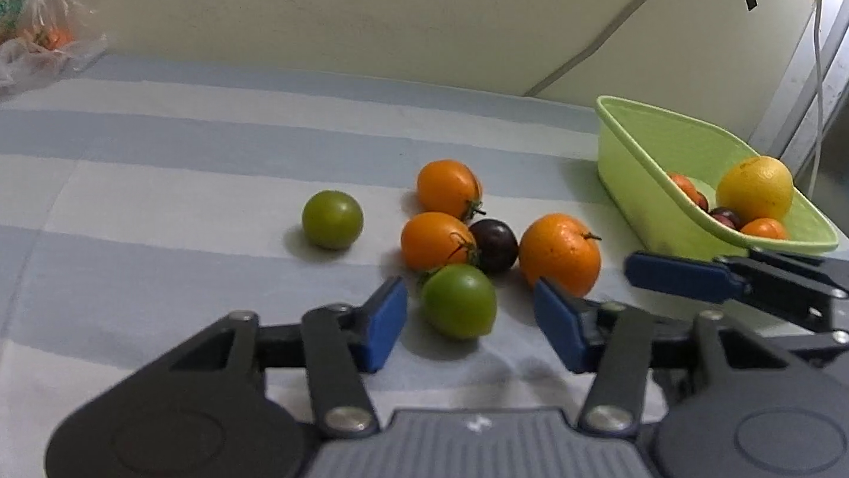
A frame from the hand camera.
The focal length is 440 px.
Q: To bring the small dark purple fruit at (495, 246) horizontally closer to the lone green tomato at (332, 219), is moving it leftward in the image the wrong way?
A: No.
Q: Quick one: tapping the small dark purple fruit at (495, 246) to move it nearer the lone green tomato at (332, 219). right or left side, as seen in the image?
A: Right.
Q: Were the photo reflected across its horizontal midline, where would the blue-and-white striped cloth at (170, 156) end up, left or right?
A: Left.
